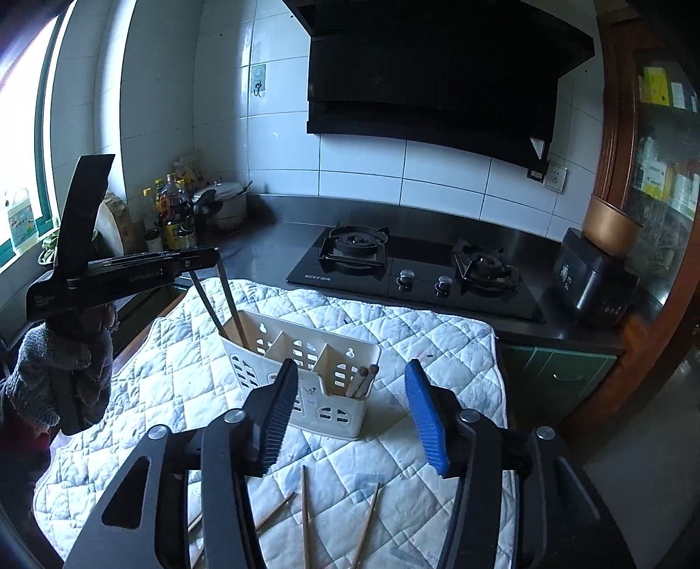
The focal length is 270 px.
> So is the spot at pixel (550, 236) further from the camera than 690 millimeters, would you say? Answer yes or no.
Yes.
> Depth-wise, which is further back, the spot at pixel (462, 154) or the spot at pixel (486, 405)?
The spot at pixel (462, 154).
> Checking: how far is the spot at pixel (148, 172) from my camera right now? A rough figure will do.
785 millimeters.
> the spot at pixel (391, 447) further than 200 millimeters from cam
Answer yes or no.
Yes.
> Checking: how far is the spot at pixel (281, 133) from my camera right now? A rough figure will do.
921 millimeters.
